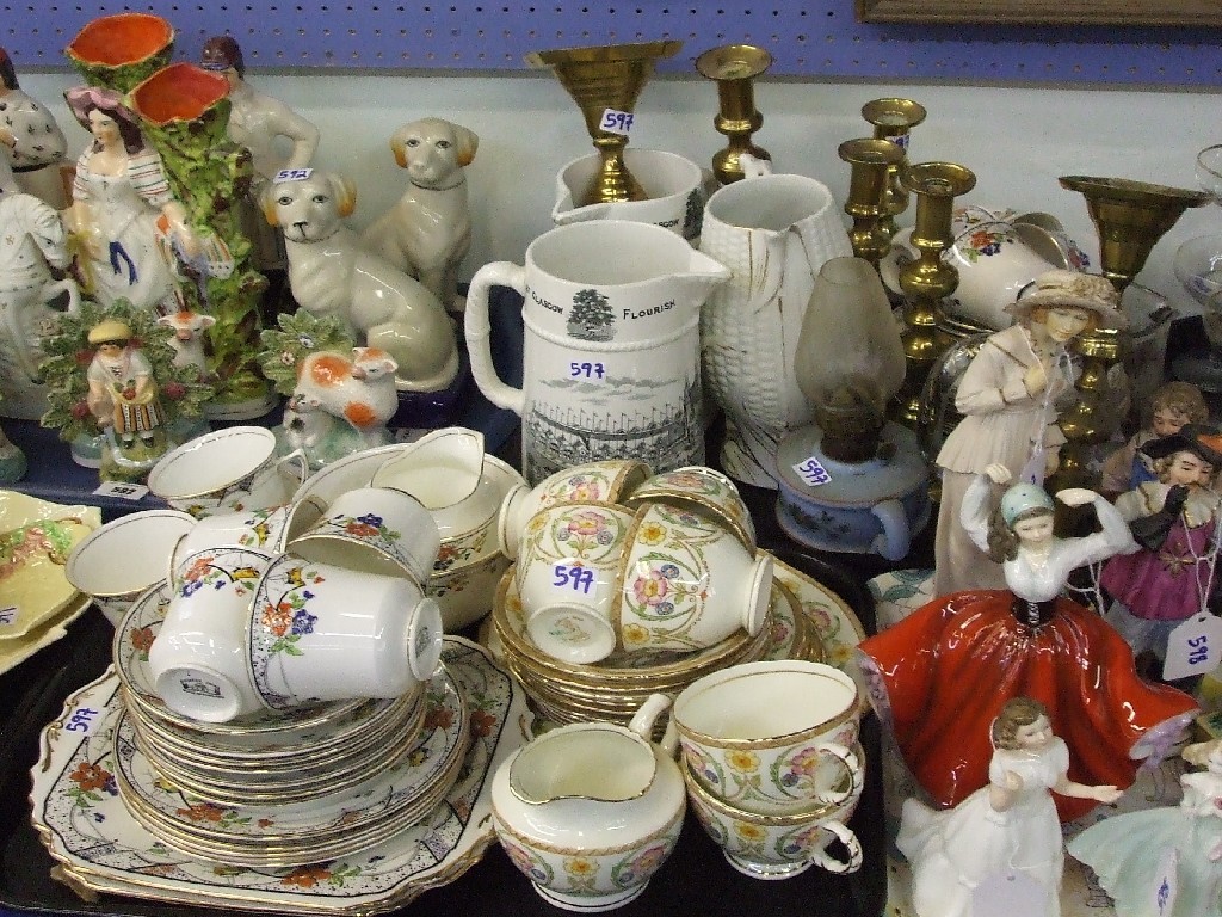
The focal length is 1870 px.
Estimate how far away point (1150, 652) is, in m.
1.23
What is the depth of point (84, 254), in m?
1.47
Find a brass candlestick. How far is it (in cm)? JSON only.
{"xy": [1119, 265], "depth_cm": 124.2}
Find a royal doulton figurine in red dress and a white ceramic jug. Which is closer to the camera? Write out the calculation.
Royal doulton figurine in red dress: pixel (1020, 656), depth ≈ 112.4 cm
White ceramic jug: pixel (764, 308), depth ≈ 133.5 cm
Compare the depths: 112.4 < 133.5
Closer: royal doulton figurine in red dress
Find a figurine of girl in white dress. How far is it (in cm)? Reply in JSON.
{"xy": [124, 207], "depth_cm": 144.8}
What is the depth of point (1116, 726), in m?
1.11
